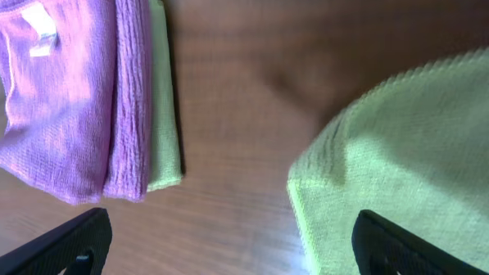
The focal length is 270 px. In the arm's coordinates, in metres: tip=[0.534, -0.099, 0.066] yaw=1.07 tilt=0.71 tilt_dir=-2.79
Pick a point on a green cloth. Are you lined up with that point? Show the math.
Green cloth: at (165, 168)
Going straight down, the gripper lands at: (292, 185)
Error right in the image ≈ -0.094 m
Error up in the image ≈ 0.002 m
Image right, in the arm's axes = (cos(yaw), sin(yaw)) = (cos(1.07), sin(1.07)) = (0.480, 0.877)
Image up, in the arm's axes = (-sin(yaw), cos(yaw)) = (-0.877, 0.480)
Move = error right × image right + error up × image up = -0.094 × (0.480, 0.877) + 0.002 × (-0.877, 0.480) = (-0.047, -0.081) m
Goal = tip + move = (0.534, -0.099) + (-0.047, -0.081) = (0.487, -0.180) m
Distance to move = √((-0.047)² + (-0.081)²) = 0.094 m
Lined up (within 0.02 m)? 0.094 ≥ 0.02, so no
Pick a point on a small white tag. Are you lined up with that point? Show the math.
Small white tag: at (36, 16)
Going straight down, the gripper lands at: (292, 185)
Error right in the image ≈ -0.190 m
Error up in the image ≈ 0.118 m
Image right, in the arm's axes = (cos(yaw), sin(yaw)) = (cos(1.07), sin(1.07)) = (0.480, 0.877)
Image up, in the arm's axes = (-sin(yaw), cos(yaw)) = (-0.877, 0.480)
Move = error right × image right + error up × image up = -0.190 × (0.480, 0.877) + 0.118 × (-0.877, 0.480) = (-0.195, -0.110) m
Goal = tip + move = (0.534, -0.099) + (-0.195, -0.110) = (0.339, -0.209) m
Distance to move = √((-0.195)² + (-0.110)²) = 0.224 m
Lined up (within 0.02 m)? 0.224 ≥ 0.02, so no
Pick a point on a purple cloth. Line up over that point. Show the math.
Purple cloth: at (51, 149)
Going straight down, the gripper lands at: (292, 185)
Error right in the image ≈ -0.148 m
Error up in the image ≈ 0.017 m
Image right, in the arm's axes = (cos(yaw), sin(yaw)) = (cos(1.07), sin(1.07)) = (0.480, 0.877)
Image up, in the arm's axes = (-sin(yaw), cos(yaw)) = (-0.877, 0.480)
Move = error right × image right + error up × image up = -0.148 × (0.480, 0.877) + 0.017 × (-0.877, 0.480) = (-0.086, -0.122) m
Goal = tip + move = (0.534, -0.099) + (-0.086, -0.122) = (0.448, -0.221) m
Distance to move = √((-0.086)² + (-0.122)²) = 0.149 m
Lined up to begin with (within 0.02 m)? 0.149 ≥ 0.02, so no
